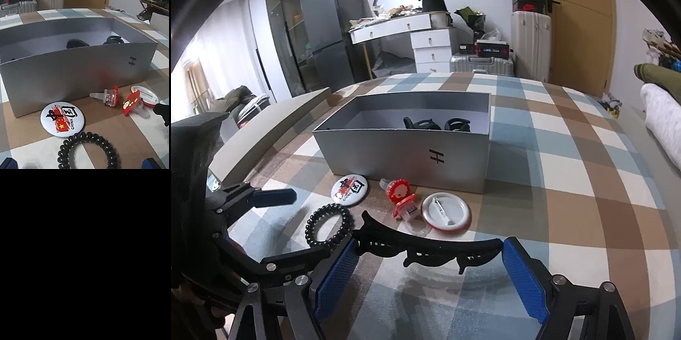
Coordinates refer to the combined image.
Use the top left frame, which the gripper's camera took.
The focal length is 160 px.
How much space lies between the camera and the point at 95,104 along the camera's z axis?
171mm

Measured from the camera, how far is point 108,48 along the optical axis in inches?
5.92

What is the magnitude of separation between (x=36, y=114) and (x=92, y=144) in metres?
0.07

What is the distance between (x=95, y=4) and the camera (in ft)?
7.30

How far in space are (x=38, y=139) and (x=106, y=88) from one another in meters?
0.10

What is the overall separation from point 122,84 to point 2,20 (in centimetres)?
42.6

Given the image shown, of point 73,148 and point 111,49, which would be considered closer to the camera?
point 73,148

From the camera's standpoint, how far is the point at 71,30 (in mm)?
223

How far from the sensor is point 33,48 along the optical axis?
0.21 meters

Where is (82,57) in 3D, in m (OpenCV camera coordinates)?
(-0.002, -0.025, 0.142)

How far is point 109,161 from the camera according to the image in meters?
0.12

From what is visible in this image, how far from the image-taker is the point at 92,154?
4.90 inches

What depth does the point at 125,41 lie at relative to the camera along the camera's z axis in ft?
0.77

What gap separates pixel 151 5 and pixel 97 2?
1.04 metres

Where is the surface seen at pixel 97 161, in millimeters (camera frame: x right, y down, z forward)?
(12, 64, 120)

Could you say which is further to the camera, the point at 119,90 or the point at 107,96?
the point at 119,90

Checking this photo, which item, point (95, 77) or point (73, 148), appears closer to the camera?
point (73, 148)
